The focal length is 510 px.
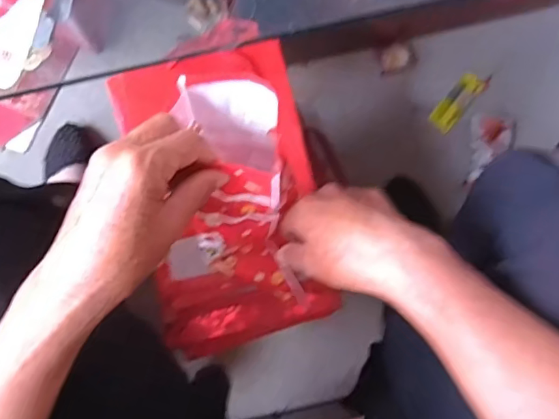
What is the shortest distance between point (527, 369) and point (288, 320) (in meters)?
0.33

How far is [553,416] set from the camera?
27.9 cm

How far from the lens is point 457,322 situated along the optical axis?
0.30 metres

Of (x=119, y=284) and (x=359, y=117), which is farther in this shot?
(x=359, y=117)

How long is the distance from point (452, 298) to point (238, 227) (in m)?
0.17

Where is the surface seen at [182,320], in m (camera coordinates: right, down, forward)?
(-0.107, 0.117, 0.559)

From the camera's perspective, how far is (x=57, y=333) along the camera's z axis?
275 millimetres

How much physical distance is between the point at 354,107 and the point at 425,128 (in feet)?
0.38

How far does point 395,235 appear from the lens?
32.9cm

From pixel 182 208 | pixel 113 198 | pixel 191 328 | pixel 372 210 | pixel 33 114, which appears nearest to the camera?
pixel 113 198

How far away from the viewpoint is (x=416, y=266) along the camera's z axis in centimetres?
31.3

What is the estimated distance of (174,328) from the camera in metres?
0.56

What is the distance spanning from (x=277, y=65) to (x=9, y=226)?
0.34 metres

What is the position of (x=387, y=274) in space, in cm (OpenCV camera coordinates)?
(6.4, 3.7, 31.9)

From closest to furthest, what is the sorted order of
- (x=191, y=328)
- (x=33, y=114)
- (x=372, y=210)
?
(x=372, y=210)
(x=191, y=328)
(x=33, y=114)

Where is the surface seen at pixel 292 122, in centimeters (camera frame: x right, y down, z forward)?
(1.3, -10.0, 56.5)

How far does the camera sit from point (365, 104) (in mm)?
826

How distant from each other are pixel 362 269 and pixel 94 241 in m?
0.16

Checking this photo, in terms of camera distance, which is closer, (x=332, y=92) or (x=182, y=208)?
(x=182, y=208)

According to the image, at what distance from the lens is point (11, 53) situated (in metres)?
0.33

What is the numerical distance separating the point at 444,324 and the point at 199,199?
162 mm

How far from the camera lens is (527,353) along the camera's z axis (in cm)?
29.0
